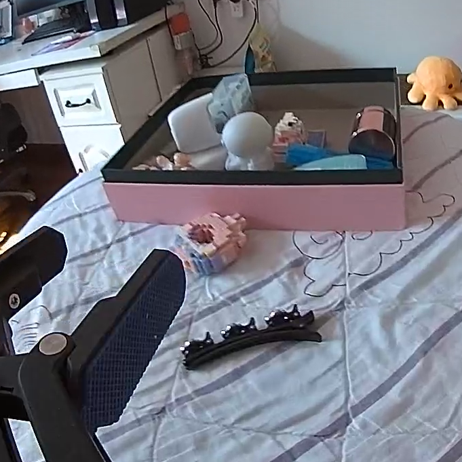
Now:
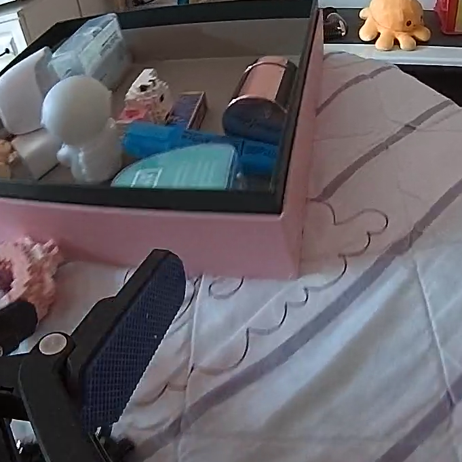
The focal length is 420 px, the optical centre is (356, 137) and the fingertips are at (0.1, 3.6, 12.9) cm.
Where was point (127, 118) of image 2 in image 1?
[281, 142]
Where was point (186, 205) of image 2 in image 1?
[350, 180]
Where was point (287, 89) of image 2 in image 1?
[388, 125]
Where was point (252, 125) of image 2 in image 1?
[367, 147]
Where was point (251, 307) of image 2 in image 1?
[380, 243]
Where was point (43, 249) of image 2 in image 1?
[234, 218]
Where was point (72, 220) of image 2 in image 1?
[257, 199]
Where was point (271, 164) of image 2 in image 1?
[381, 170]
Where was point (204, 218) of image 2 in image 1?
[360, 188]
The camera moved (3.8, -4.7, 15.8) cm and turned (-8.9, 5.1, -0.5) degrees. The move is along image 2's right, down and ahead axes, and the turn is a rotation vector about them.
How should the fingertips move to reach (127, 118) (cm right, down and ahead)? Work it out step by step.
Match in image 1: (281, 142)
Lens distortion: too large to triangulate
Estimated depth: about 24.5 cm
Right of the camera: about -14.9 cm
Down from the camera: about -1.3 cm
From the fingertips = (right, down, depth) - fingertips = (-14.9, -1.3, 24.5) - (0.1, 3.6, 12.9) = (-15.0, -4.9, 11.6) cm
Between the fingers? no
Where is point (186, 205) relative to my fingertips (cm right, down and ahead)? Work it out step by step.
Match in image 1: (350, 180)
Lens distortion: too large to triangulate
Estimated depth: about 16.6 cm
Right of the camera: about -7.2 cm
Down from the camera: about 2.9 cm
From the fingertips = (right, down, depth) - fingertips = (-7.2, 2.9, 16.6) - (0.1, 3.6, 12.9) = (-7.3, -0.7, 3.7) cm
Between the fingers? no
